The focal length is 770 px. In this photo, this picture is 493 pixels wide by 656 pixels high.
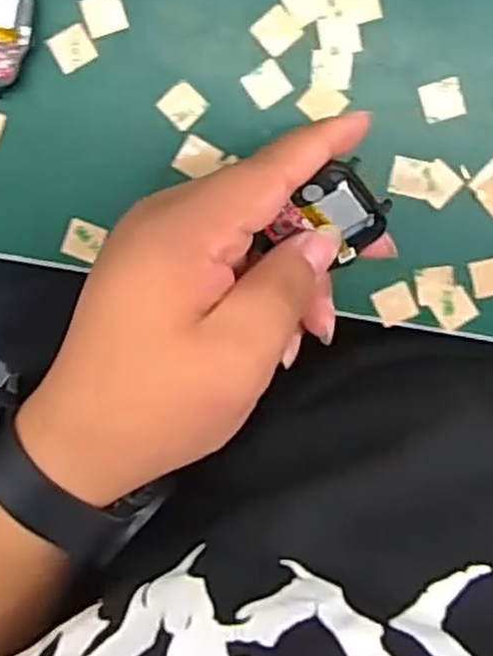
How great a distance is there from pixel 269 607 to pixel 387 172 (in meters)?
0.167

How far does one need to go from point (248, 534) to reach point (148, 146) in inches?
6.03

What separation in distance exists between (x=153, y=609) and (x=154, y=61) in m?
0.199

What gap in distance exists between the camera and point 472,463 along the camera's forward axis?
299 mm

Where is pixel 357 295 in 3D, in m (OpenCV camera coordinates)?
(0.045, -0.015, 0.324)

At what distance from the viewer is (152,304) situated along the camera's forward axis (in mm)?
241

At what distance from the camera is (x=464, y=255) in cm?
32.4

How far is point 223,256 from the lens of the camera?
245 mm

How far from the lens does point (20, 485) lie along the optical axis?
0.270 m

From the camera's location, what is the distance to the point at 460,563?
0.284 metres

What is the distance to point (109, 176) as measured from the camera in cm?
31.0

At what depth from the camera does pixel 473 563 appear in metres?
0.284

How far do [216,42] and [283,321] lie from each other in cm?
11.9

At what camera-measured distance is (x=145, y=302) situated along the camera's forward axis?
242mm

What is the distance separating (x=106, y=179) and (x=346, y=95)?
0.341ft

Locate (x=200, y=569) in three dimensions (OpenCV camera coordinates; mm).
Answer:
(-16, 79, 268)

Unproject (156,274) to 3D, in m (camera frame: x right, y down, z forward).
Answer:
(-0.029, -0.018, 0.241)
